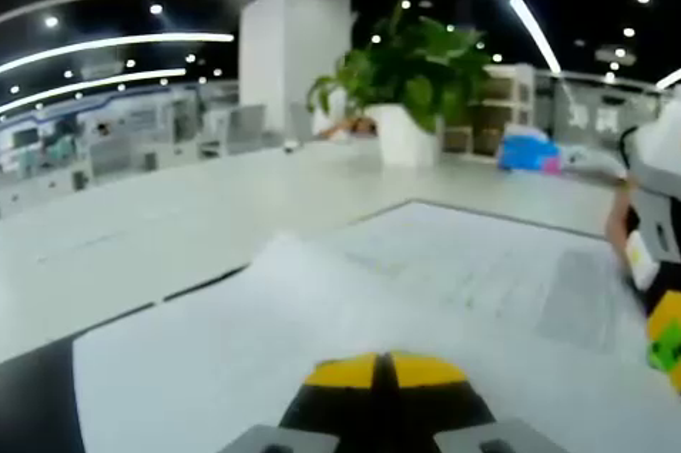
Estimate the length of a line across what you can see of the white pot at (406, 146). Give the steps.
Physical size: about 14.0 cm
Opposite edges: (377, 133), (441, 139)
Apparent size = sqrt((441 - 377)^2 + (139 - 133)^2) = 64 px
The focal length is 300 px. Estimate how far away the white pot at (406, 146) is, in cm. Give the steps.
Depth = focal length * physical size / apparent size = 300 * 14.0 / 64 = 65.6 cm
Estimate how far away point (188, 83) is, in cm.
404.6
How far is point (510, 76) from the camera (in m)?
0.61
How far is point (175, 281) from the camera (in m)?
0.19
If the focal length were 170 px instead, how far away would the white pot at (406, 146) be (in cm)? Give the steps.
Depth = focal length * physical size / apparent size = 170 * 14.0 / 64 = 37.2 cm
